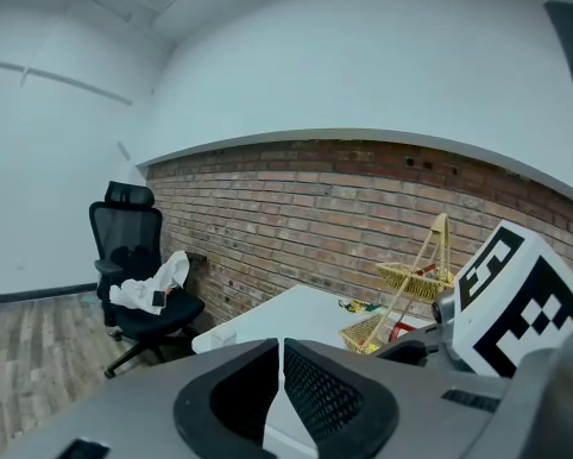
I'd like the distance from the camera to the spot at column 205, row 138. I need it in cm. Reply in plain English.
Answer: 97.9 cm or so.
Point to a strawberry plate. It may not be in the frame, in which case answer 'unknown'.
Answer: unknown
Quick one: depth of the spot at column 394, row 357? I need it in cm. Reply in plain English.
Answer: About 13.1 cm.
